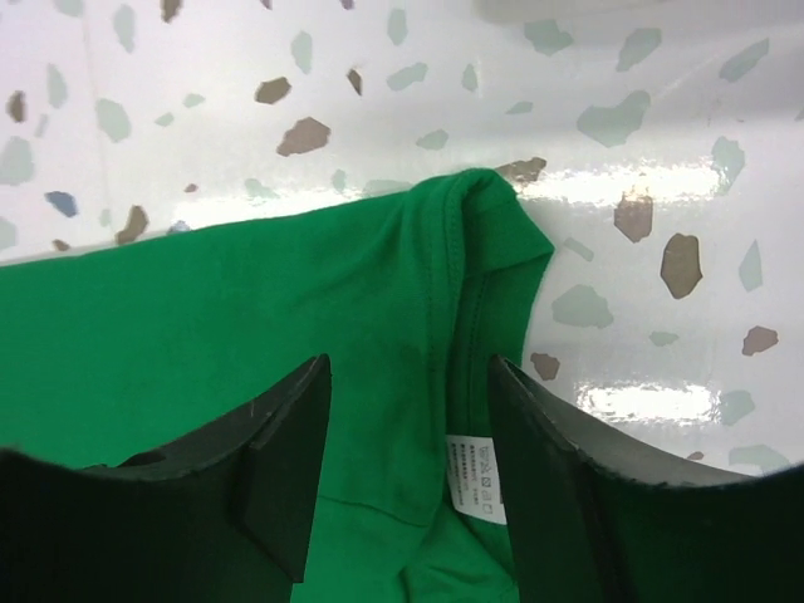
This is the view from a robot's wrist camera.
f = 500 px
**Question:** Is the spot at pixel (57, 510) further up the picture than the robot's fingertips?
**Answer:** No.

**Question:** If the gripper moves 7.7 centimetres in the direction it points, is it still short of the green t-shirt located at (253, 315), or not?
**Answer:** No.

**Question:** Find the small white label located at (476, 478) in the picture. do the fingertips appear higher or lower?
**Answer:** Higher.

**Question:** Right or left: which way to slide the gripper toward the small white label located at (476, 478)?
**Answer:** right

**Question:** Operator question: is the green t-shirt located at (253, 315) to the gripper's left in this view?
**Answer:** Yes.

